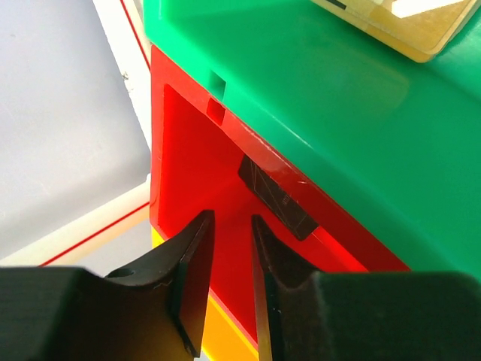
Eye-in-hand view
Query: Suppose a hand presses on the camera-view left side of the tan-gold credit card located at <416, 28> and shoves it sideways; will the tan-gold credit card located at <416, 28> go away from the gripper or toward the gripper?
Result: Away from the gripper.
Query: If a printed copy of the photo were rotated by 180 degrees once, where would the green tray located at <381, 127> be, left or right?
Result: Left.
